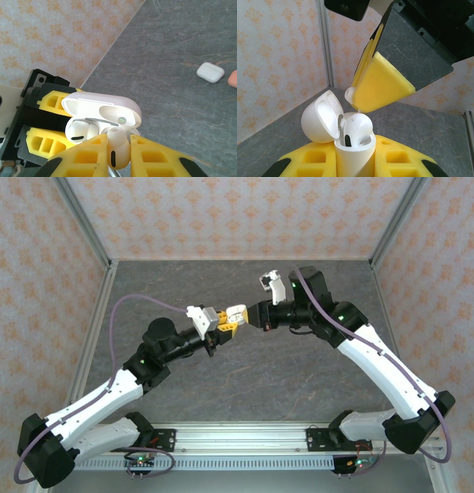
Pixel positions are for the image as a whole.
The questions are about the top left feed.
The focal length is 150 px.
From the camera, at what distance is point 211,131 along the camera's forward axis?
0.340 m

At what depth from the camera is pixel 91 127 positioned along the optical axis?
0.106m

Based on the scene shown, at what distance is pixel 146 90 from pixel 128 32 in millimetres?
334

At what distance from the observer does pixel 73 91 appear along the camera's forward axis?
128mm

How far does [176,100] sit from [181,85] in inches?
1.77

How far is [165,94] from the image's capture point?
1.462 ft

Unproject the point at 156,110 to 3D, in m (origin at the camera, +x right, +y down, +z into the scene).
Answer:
(0.111, 0.070, 0.441)

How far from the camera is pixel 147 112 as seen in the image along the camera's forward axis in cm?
45.5

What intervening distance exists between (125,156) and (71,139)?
0.146 feet

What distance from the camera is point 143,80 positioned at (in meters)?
0.515

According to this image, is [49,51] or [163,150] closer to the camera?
[163,150]

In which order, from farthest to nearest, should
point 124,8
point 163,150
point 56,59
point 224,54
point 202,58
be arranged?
point 124,8 > point 56,59 > point 202,58 > point 224,54 > point 163,150

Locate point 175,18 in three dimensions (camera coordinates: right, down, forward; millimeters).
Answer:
(210, -262, 545)

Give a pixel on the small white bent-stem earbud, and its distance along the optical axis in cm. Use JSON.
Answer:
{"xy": [118, 145], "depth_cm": 8.0}

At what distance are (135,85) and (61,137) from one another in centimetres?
42.6

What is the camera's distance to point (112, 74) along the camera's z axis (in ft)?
2.050

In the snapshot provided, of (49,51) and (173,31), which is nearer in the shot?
(173,31)

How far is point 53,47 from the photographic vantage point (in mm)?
633
